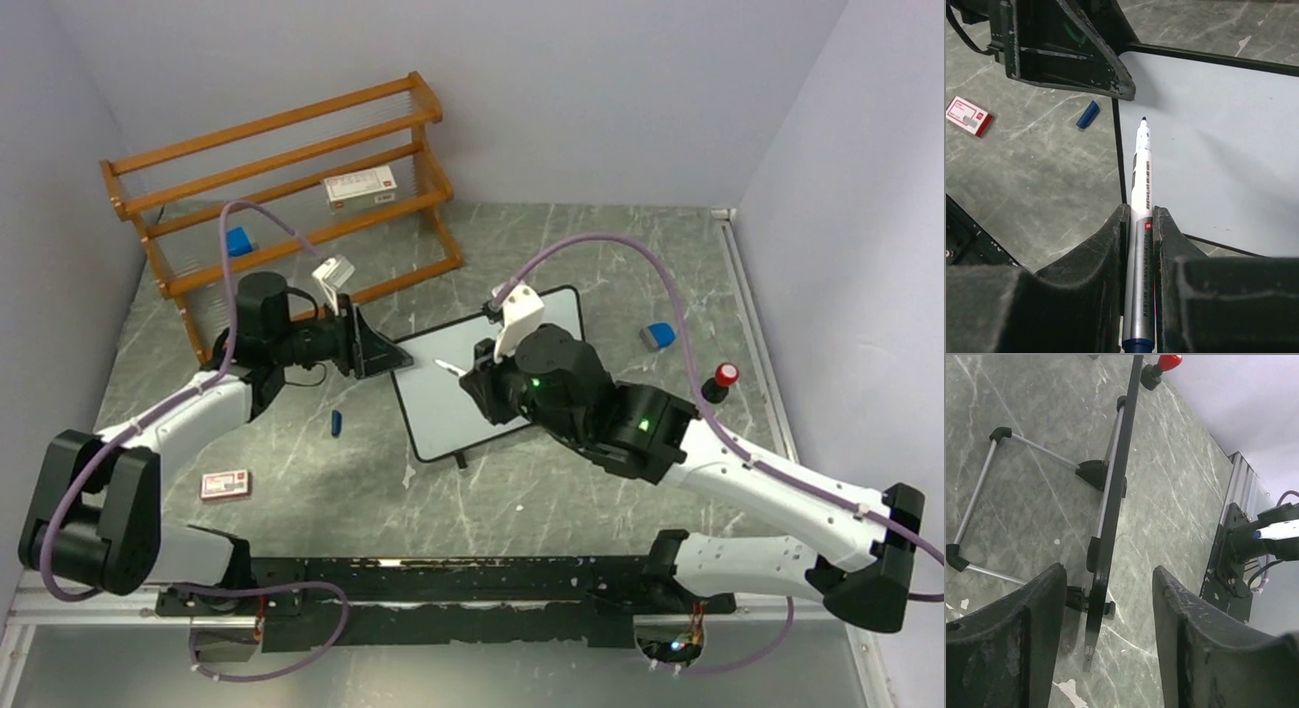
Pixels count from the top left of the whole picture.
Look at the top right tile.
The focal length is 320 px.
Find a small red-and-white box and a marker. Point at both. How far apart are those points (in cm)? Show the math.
Small red-and-white box: pixel (968, 117), depth: about 46.3 cm
Marker: pixel (1141, 180), depth: about 14.8 cm
Offset across the image: about 28.3 cm
Depth offset = 46.3 - 14.8 = 31.5 cm
Straight-line distance = sqrt(offset across the image^2 + depth offset^2) = sqrt(28.3^2 + 31.5^2) = 42.3 cm
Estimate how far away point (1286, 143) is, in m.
0.25
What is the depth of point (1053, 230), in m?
0.42
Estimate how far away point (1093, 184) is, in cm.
42.3
